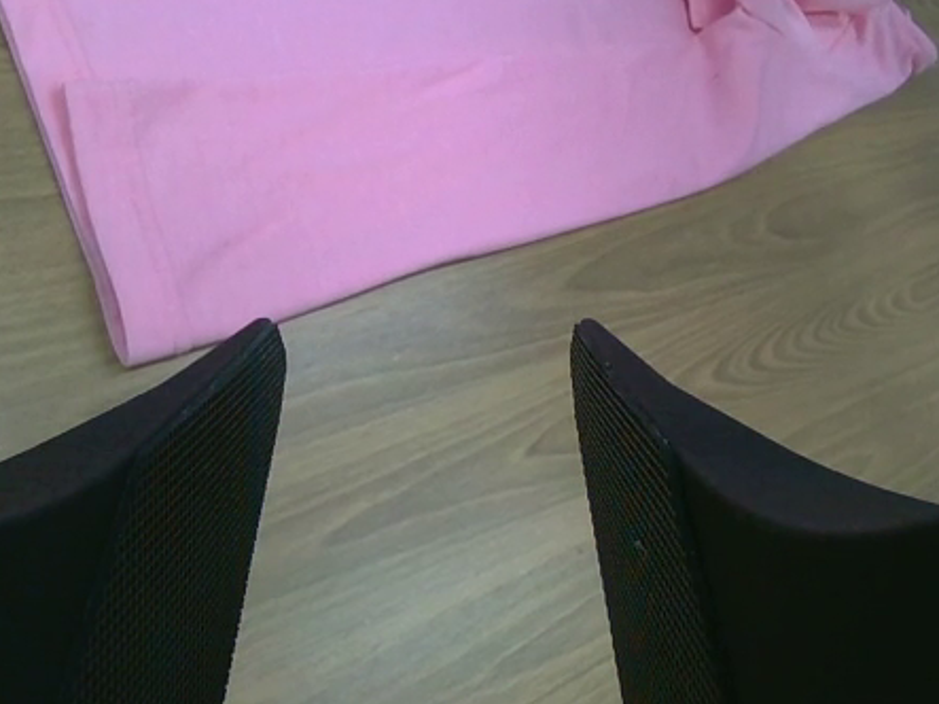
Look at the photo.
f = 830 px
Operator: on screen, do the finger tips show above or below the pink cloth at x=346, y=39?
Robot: below
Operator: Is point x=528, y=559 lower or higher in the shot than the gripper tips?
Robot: lower
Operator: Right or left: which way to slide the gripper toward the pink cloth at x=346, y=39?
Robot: left
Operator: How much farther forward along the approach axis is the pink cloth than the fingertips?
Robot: 23 cm
